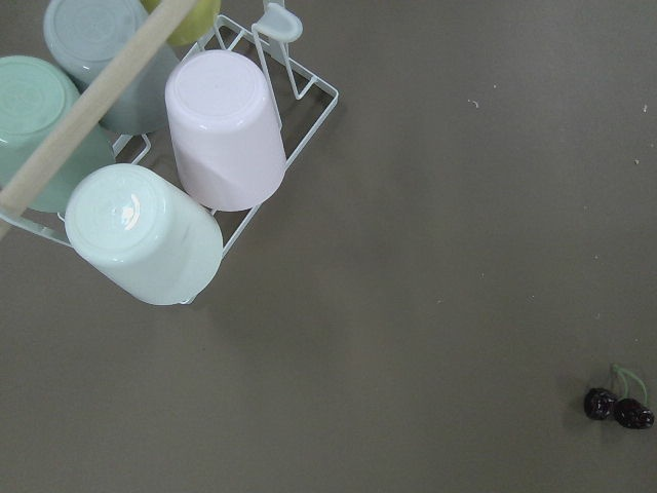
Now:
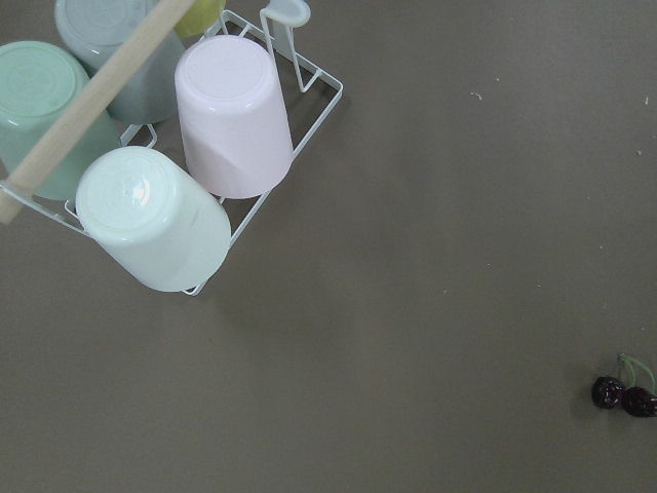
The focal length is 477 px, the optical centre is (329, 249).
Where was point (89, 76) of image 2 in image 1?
[79, 92]
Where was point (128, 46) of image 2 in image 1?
[118, 63]
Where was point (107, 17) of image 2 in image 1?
[97, 32]
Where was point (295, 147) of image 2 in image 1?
[288, 157]
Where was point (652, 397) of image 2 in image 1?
[644, 410]
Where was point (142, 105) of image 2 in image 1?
[134, 117]
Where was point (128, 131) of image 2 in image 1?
[120, 140]
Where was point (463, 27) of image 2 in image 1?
[461, 33]
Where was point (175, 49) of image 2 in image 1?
[166, 63]
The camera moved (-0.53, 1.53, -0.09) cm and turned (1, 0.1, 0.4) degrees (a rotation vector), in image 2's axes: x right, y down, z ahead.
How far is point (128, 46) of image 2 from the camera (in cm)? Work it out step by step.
Match in image 1: (118, 63)
Lens distortion: small
With the camera's turn undone = (118, 63) rotated by (-1, -0.1, -0.4) degrees = (117, 74)
Disparity in y = 74 - 46 = 28 px
Pixels from centre = 74 - 249 = -175 px
Depth = (focal length * move down - pixels from centre * move ahead) / disparity = (477 * 1.53 - (-175) * (-0.09)) / 28 = (729.81 - 15.75) / 28 = 714.06 / 28 = 25.5 cm
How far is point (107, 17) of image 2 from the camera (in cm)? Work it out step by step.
Match in image 1: (97, 32)
Lens distortion: small
With the camera's turn undone = (97, 32) rotated by (-1, -0.1, -0.4) degrees = (96, 43)
Disparity in y = 43 - 17 = 26 px
Pixels from centre = 43 - 249 = -206 px
Depth = (focal length * move down - pixels from centre * move ahead) / disparity = (477 * 1.53 - (-206) * (-0.09)) / 26 = (729.81 - 18.54) / 26 = 711.27 / 26 = 27.4 cm
